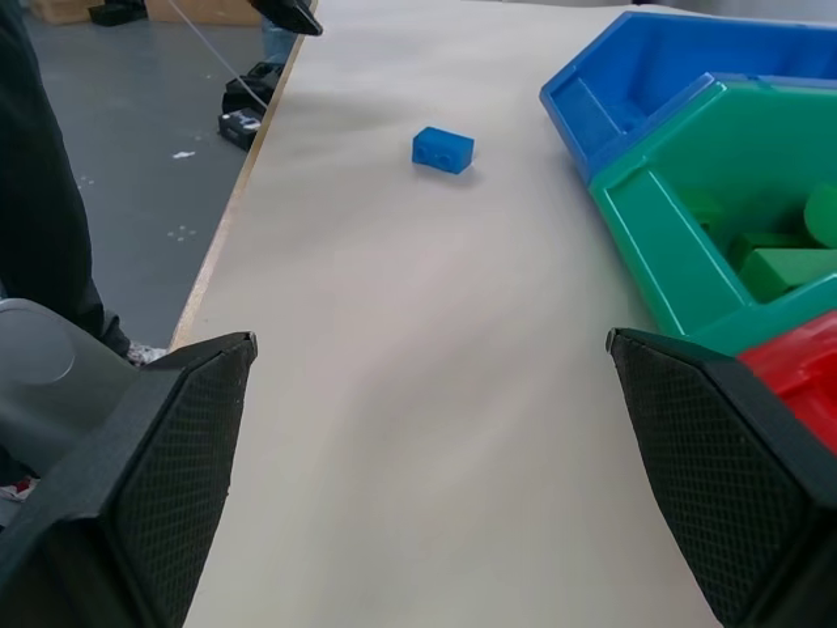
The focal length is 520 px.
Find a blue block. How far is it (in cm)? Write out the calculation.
Location: (444, 149)
Edge pixels: (412, 141), (473, 159)
Apparent size = sqrt((473 - 412)^2 + (159 - 141)^2) = 64 px
Physical size ≈ 3.7 cm
Distance = focal length * physical size / apparent size = 520 * 3.7 / 64 = 30.1 cm
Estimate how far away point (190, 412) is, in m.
0.07
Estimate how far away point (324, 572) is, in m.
0.13
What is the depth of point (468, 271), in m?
0.23
